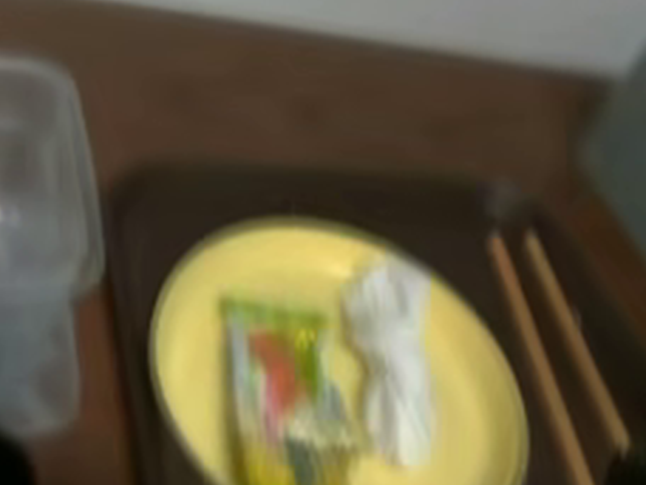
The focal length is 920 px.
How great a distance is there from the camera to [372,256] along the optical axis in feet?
1.70

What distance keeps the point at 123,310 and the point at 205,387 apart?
5.6 centimetres

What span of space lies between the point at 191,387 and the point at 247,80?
269 mm

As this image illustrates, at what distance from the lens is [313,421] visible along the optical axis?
427 millimetres

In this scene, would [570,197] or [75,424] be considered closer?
[75,424]

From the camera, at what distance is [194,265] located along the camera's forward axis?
46.0cm

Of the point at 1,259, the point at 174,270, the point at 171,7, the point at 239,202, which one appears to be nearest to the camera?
the point at 1,259

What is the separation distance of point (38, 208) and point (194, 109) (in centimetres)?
19.7

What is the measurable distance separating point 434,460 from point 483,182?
218 mm

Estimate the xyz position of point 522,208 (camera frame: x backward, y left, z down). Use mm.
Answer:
(-612, -126, -23)

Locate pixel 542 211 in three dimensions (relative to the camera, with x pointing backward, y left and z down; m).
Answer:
(-0.613, -0.139, -0.021)

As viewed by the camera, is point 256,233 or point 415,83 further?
point 415,83

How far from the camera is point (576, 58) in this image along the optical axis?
0.79 m

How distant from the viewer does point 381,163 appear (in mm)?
614

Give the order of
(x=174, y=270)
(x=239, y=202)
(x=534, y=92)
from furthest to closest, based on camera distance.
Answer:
(x=534, y=92), (x=239, y=202), (x=174, y=270)

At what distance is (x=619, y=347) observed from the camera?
557 mm

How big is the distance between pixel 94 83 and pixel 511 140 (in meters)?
0.31

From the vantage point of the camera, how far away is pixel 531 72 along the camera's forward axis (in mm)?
774

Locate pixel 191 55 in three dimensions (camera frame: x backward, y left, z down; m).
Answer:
(-0.628, 0.092, -0.130)

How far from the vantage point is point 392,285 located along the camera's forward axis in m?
0.50

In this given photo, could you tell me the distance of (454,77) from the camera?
28.60 inches

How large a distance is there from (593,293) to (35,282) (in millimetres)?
367

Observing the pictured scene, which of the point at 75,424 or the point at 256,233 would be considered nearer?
the point at 75,424
